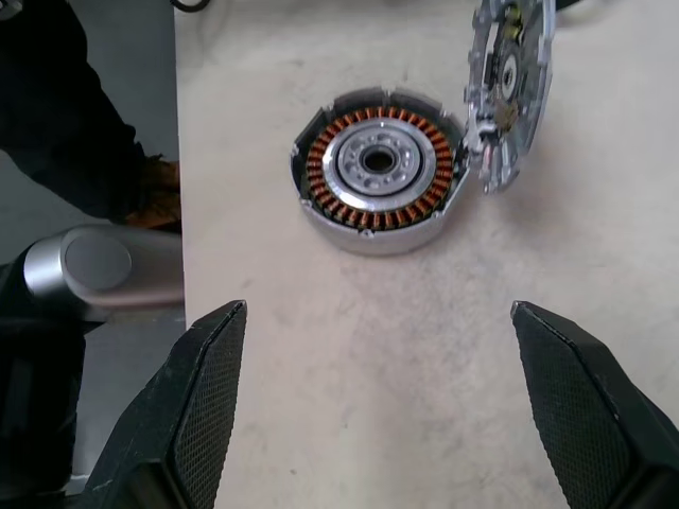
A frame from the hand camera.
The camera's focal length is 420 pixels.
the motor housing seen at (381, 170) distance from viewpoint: 212 mm.
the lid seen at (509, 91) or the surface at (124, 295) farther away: The surface at (124, 295).
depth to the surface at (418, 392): 180 mm.
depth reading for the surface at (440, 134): 216 mm.
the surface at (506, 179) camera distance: 153 mm.
